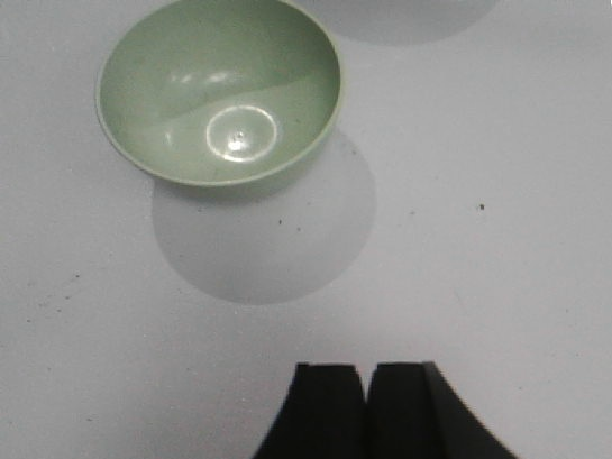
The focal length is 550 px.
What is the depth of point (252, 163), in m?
0.35
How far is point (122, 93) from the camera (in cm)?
32.8
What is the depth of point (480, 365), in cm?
30.3
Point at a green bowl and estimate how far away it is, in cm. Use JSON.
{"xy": [218, 90], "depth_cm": 37.5}
